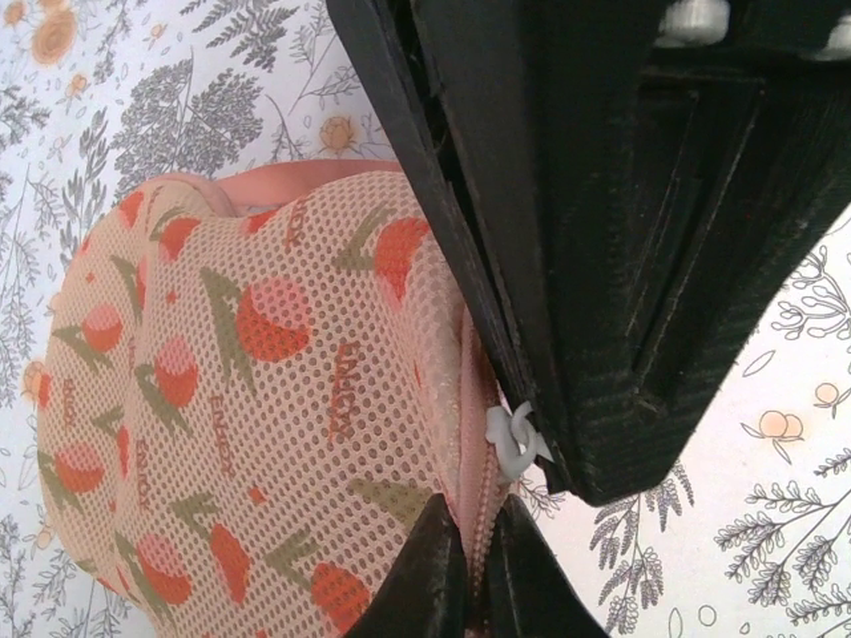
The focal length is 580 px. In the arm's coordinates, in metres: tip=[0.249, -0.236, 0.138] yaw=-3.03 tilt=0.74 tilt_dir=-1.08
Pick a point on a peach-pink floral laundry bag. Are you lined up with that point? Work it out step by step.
Peach-pink floral laundry bag: pixel (269, 392)
Where the gripper would land if lowered vertically: (589, 486)
Error right in the picture ≈ -0.065 m
Error up in the picture ≈ 0.027 m
Picture right, in the arm's axes = (cos(yaw), sin(yaw)) = (cos(-3.03), sin(-3.03)) = (-0.994, -0.111)
Picture up, in the arm's axes = (-sin(yaw), cos(yaw)) = (0.111, -0.994)
Move = error right × picture right + error up × picture up = -0.065 × (-0.994, -0.111) + 0.027 × (0.111, -0.994) = (0.068, -0.020) m
Target = tip + move = (0.249, -0.236) + (0.068, -0.020) = (0.317, -0.256) m
Length of the move = √(0.068² + (-0.020)²) = 0.071 m
Lined up (within 0.02 m)? 0.071 ≥ 0.02, so no
